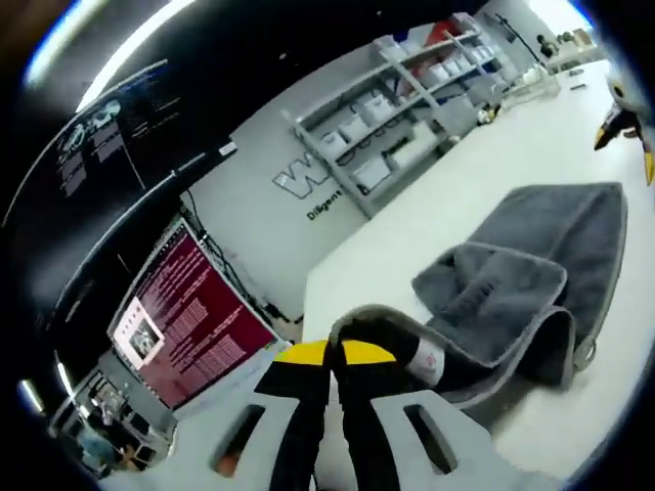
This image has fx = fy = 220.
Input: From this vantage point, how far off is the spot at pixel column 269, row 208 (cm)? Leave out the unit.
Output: 266.6
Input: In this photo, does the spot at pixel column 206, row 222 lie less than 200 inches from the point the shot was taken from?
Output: yep
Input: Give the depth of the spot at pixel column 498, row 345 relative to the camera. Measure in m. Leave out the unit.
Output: 0.165
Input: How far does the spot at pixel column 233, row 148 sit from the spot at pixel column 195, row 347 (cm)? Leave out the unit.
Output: 32.5
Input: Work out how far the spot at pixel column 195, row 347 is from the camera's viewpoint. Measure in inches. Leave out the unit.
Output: 10.2
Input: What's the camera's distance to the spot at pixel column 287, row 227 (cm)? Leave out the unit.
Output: 272.1
